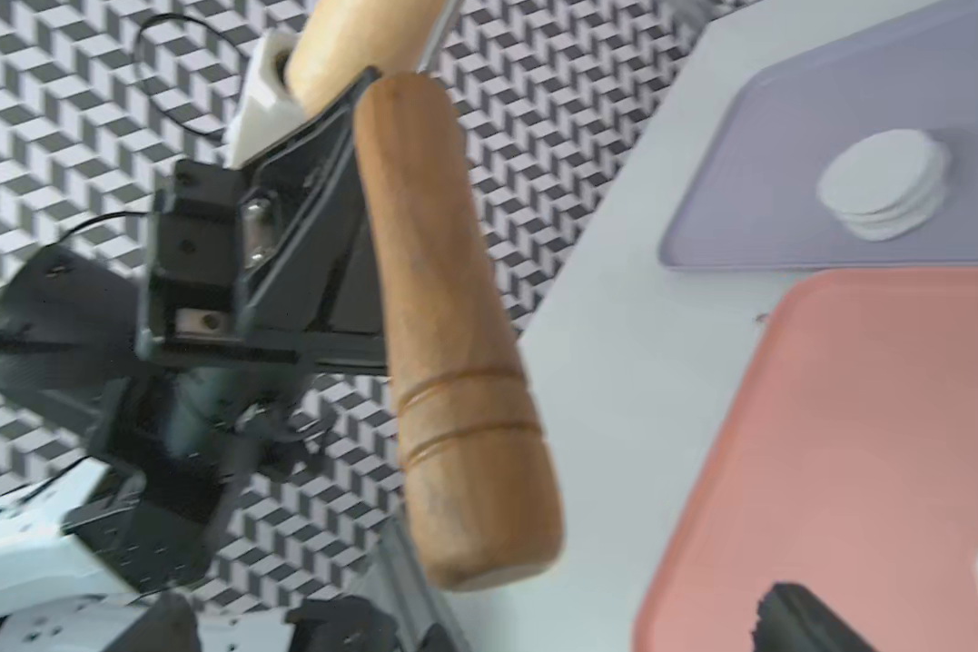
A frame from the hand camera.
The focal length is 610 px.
To nudge the wrappers with the gripper, which way should the gripper head, right or left, from the camera's view? right
Relative to the wrappers, does the gripper go toward or away from it when sliding slightly left in the camera's view? away from
